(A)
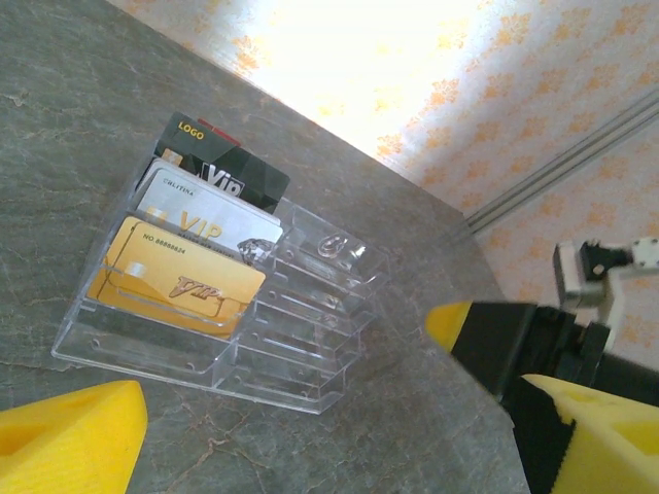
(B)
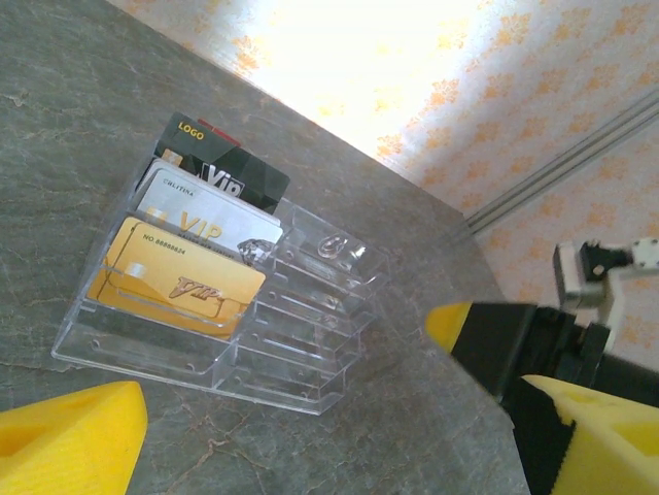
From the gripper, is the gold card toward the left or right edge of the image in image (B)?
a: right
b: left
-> b
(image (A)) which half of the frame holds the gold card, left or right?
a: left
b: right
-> a
